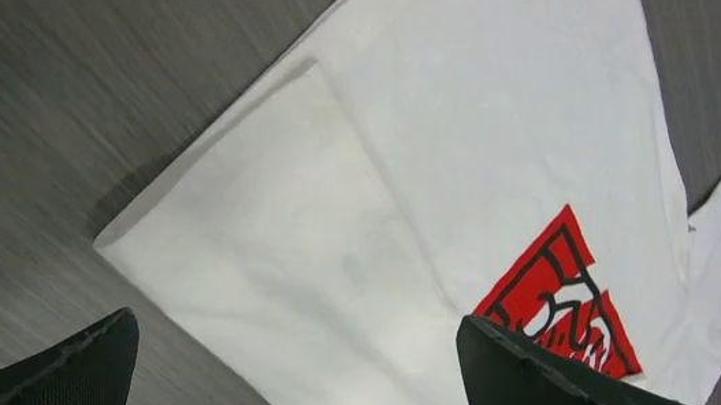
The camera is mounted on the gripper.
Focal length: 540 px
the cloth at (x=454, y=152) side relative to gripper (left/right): right
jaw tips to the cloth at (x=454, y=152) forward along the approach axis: 17.6 cm
